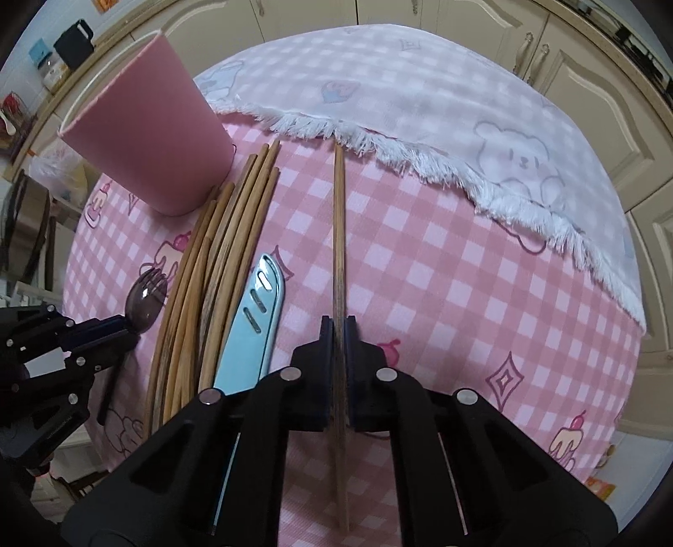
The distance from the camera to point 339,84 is 172 mm.
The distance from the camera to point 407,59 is 178 mm.
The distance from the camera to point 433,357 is 118 mm.
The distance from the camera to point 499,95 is 158 mm.
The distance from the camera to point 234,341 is 126 mm.
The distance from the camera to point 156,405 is 120 mm.
